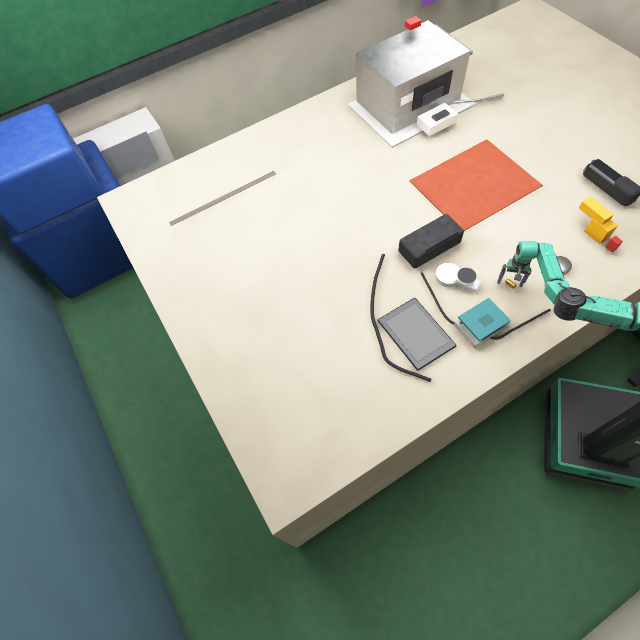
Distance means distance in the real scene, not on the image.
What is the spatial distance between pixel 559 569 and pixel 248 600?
4.717ft

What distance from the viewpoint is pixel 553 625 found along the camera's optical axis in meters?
2.074

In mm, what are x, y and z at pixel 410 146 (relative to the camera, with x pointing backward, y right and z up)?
(-2492, 475, 911)

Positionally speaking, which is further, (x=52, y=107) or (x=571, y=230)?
(x=52, y=107)

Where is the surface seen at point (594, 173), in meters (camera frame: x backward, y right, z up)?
(-2.237, 1.294, 0.691)

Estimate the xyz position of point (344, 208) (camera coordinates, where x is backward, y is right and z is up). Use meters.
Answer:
(-2.319, 0.120, 0.545)

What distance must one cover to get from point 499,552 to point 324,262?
158.3cm

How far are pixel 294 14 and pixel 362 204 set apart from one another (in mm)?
1805

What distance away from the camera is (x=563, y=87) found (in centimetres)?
263.0

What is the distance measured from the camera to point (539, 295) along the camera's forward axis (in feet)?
6.604

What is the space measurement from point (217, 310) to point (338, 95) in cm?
151.1

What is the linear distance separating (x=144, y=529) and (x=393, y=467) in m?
1.319

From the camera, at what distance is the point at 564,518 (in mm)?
2273

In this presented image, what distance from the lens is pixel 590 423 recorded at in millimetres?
2241

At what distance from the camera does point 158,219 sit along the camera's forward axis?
93.22 inches

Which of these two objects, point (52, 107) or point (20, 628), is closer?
point (20, 628)

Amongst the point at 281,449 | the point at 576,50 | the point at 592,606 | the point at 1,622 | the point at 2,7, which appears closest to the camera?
the point at 1,622

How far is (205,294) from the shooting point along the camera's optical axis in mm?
2133

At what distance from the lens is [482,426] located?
2.510 meters

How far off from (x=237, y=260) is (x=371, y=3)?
99.51 inches

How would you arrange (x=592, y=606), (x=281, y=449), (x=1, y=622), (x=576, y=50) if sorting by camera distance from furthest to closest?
(x=576, y=50)
(x=592, y=606)
(x=281, y=449)
(x=1, y=622)

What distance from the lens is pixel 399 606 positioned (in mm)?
2147

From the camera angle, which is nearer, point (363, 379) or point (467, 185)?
point (363, 379)
